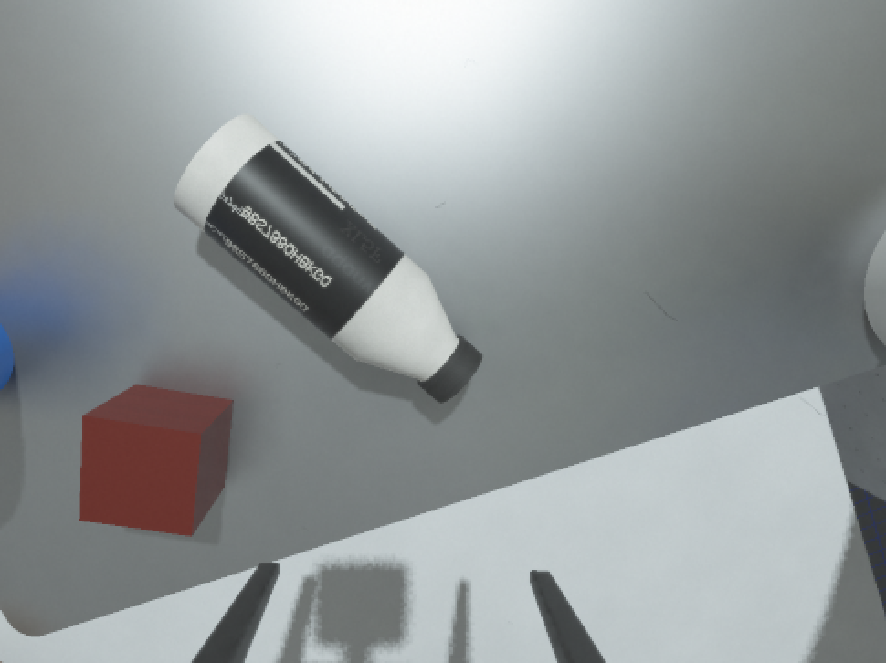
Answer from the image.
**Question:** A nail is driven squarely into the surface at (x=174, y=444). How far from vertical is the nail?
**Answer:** 0 degrees

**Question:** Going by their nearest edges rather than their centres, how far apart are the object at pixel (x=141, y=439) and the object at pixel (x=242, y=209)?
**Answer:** 6.2 cm

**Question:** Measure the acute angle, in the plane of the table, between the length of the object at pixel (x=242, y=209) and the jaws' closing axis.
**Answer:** 40 degrees

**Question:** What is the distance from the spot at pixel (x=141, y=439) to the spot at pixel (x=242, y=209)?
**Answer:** 10.5 cm

